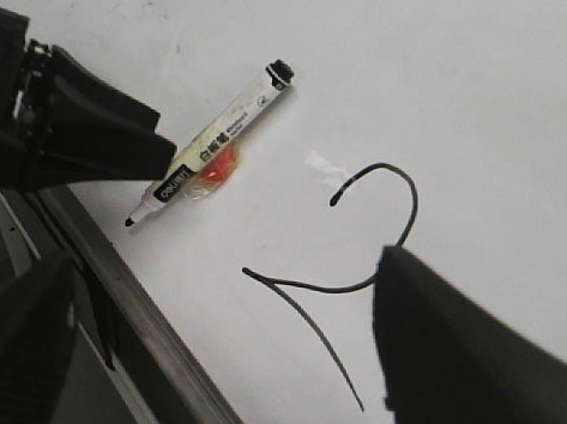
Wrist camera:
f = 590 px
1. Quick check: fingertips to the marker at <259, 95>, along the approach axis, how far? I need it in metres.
0.206 m
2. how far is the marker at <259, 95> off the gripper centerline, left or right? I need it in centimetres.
1.8 cm right
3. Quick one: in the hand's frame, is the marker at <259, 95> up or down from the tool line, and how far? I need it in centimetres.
2.2 cm down
